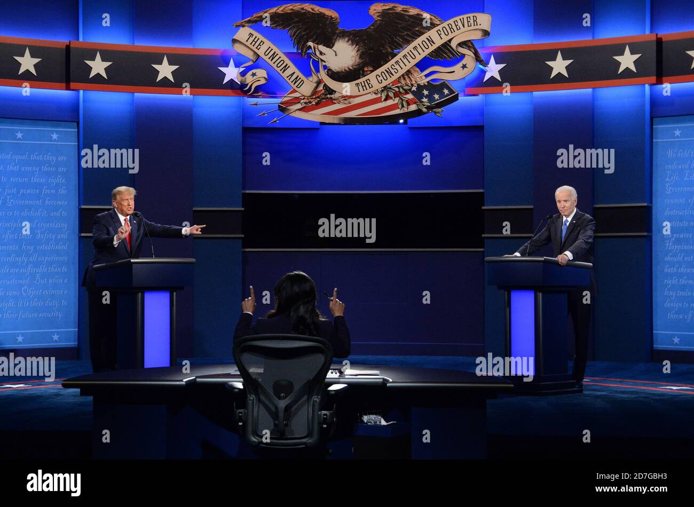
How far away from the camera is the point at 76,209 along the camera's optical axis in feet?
25.7

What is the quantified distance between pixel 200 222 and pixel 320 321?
15.7 ft

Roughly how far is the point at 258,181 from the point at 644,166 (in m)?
4.02

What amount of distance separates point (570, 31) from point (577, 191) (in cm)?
166

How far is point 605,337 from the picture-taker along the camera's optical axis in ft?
25.3

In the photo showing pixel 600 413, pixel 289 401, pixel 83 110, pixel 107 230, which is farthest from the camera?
pixel 83 110

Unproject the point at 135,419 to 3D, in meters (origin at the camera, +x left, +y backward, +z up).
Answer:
(0.97, -3.46, -0.76)

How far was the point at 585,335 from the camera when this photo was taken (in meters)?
5.87

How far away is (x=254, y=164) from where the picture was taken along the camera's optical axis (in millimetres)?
8234

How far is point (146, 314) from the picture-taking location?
5176 mm

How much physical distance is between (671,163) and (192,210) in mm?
4972

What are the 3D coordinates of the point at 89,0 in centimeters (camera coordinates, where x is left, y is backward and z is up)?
(268, -784, 264)

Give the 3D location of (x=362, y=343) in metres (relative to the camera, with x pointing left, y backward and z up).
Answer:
(-0.17, -8.16, -0.98)

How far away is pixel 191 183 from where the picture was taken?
797 cm

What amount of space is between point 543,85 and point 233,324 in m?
4.08

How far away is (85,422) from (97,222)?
1760mm

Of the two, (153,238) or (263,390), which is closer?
(263,390)

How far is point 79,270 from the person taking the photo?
777 cm

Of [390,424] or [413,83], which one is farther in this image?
[413,83]

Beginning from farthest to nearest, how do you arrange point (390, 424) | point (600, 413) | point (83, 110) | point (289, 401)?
1. point (83, 110)
2. point (600, 413)
3. point (390, 424)
4. point (289, 401)

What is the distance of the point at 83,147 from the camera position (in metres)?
7.75

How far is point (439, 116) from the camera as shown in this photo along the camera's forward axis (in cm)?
801
